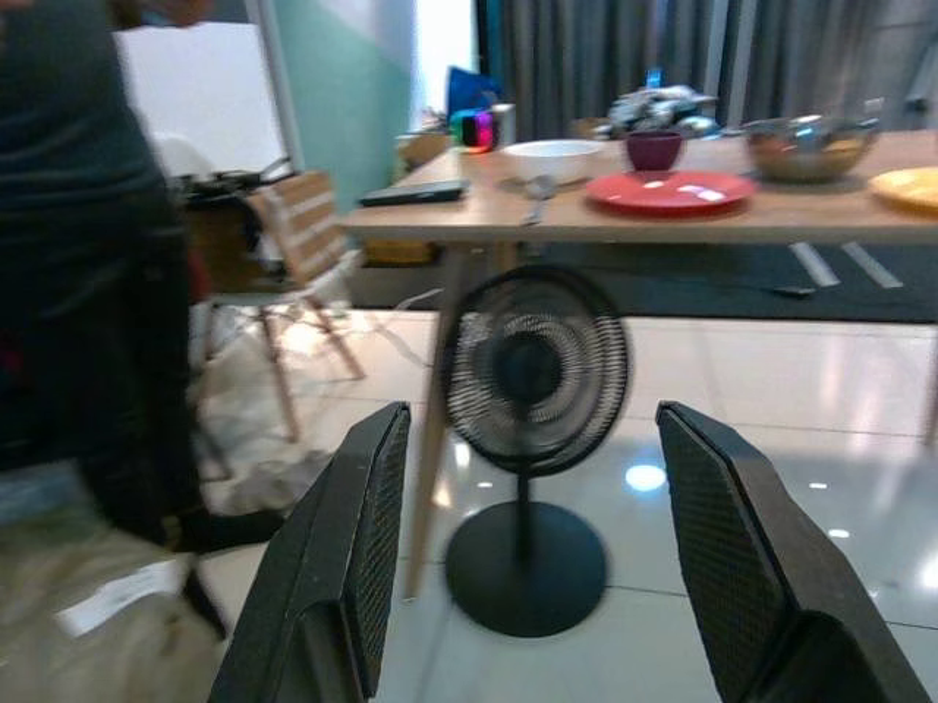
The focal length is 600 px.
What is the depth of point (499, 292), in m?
0.841
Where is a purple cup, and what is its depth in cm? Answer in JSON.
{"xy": [654, 151], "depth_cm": 83.2}
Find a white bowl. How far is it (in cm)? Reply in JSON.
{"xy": [554, 160], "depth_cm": 83.4}
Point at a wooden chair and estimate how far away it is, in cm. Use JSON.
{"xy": [301, 233], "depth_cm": 136.5}
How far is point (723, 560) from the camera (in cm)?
8.2
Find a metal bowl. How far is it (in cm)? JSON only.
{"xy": [800, 148], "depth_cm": 77.7}
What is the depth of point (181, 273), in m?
0.917
